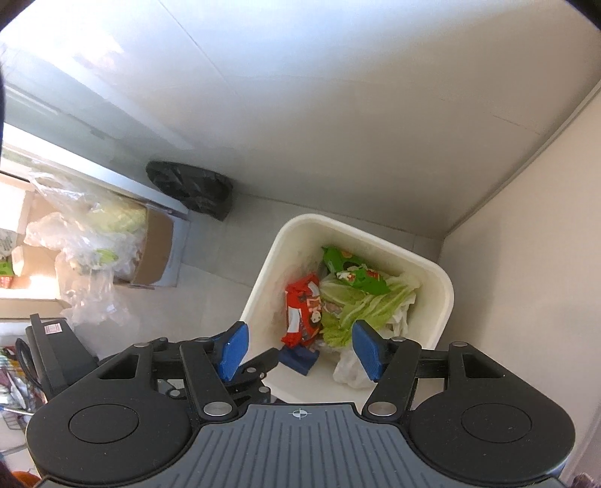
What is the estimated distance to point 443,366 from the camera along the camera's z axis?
0.08 metres

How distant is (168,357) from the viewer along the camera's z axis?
0.08 m

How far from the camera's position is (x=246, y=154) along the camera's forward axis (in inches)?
19.22

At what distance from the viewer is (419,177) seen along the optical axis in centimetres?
35.6

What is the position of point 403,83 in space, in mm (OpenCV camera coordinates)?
(85, -147, 188)

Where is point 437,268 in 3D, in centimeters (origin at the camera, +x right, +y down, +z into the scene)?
(15.0, 0.9, 28.5)

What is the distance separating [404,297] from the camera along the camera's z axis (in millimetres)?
388

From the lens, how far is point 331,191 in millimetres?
567

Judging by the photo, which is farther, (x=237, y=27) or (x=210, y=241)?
(x=210, y=241)

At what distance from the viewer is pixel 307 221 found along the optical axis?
32.3 centimetres

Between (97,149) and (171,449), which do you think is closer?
(171,449)

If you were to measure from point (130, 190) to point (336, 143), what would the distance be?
2.029 feet

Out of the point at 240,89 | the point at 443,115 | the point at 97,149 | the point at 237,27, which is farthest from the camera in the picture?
the point at 97,149

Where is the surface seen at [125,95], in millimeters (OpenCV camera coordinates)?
(-270, -252, 309)

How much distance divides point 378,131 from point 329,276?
24.1 cm

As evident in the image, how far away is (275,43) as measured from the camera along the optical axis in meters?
0.18

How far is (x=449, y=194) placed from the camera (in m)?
0.37

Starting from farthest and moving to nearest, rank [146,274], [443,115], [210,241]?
[210,241] > [146,274] > [443,115]

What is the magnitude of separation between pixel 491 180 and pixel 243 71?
1.019ft

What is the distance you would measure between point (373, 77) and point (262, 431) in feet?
0.82

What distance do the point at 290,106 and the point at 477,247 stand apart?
0.32 meters

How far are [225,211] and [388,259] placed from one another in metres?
0.61
